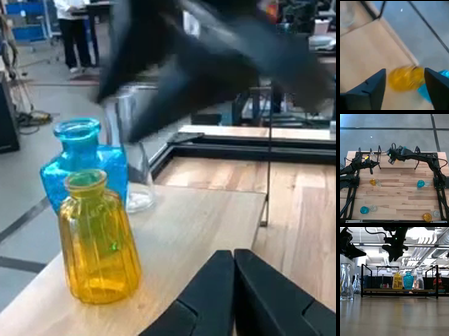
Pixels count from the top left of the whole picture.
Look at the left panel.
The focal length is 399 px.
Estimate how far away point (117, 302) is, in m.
0.350
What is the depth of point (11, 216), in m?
2.326
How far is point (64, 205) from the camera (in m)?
0.330
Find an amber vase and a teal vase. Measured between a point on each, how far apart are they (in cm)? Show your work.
Amber vase: pixel (99, 241), depth ≈ 33.0 cm
Teal vase: pixel (86, 159), depth ≈ 38.7 cm
Offset in the image plane ≈ 7.8 cm
Depth offset = 38.7 - 33.0 = 5.7 cm
Distance = sqrt(offset in the image plane^2 + depth offset^2) = sqrt(7.8^2 + 5.7^2) = 9.7 cm
